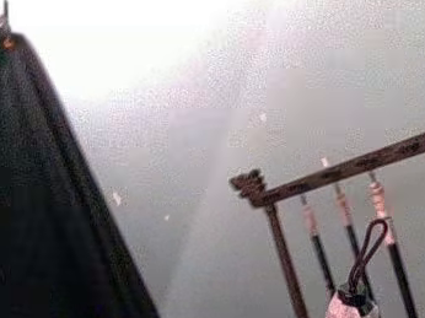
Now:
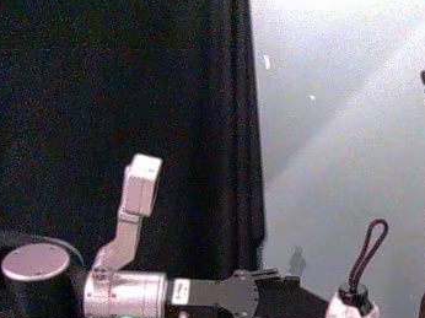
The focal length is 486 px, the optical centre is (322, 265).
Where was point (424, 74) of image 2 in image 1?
[233, 181]
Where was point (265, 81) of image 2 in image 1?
[122, 215]
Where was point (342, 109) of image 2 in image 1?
[195, 222]
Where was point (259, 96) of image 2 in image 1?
[122, 232]
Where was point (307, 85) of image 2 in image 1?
[158, 209]
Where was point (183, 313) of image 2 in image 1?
out of view
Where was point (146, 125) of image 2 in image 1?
[16, 302]
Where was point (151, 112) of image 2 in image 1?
[17, 287]
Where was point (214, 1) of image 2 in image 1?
[45, 163]
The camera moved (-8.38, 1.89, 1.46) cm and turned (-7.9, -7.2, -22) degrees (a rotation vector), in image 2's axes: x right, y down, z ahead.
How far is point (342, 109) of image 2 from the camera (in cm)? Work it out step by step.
Match in image 1: (195, 222)
Lens distortion: small
Without the rotation = (195, 222) rotated by (7.9, 7.2, 22) degrees = (293, 123)
Shift in x = 293 - 342 = -49 px
Pixels from centre = 293 - 322 = -29 px
Depth = (focal length × move right - pixels from centre × move ahead) / shift = (486 × (-8.38) - (-29) × 1.46) / (-49) = (-4072.68 - (-42.34)) / (-49) = -4030.34 / (-49) = 82.3 cm
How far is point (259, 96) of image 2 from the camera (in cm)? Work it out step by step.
Match in image 1: (122, 232)
Lens distortion: small
Without the rotation = (122, 232) rotated by (7.9, 7.2, 22) degrees = (223, 107)
Shift in x = 223 - 259 = -36 px
Pixels from centre = 223 - 322 = -99 px
Depth = (focal length × move right - pixels from centre × move ahead) / shift = (486 × (-8.38) - (-99) × 1.46) / (-36) = (-4072.68 - (-144.54)) / (-36) = -3928.14 / (-36) = 109.1 cm
